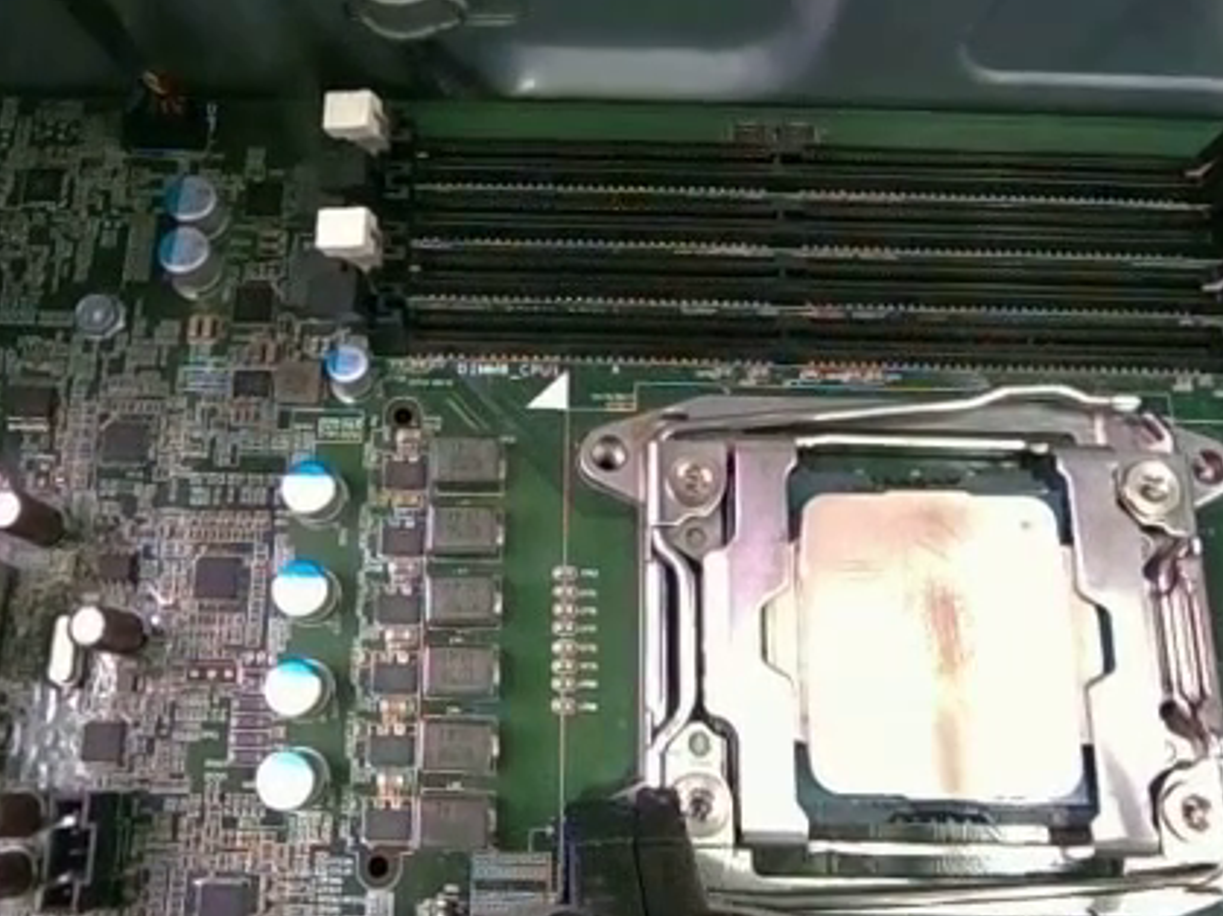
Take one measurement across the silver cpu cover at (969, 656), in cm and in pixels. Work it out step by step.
Physical size ≈ 8.2 cm
Opposite edges: (646, 666), (1212, 649)
Size in the image = √((1212 − 646)² + (666 − 649)²) = 566 px
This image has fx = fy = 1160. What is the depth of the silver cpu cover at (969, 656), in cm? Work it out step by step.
Depth = focal length × physical size / size in the image = 1160 × 8.2 / 566 = 16.8 cm
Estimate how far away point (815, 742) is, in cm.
16.1
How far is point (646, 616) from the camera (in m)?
0.169
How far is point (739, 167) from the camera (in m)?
0.189
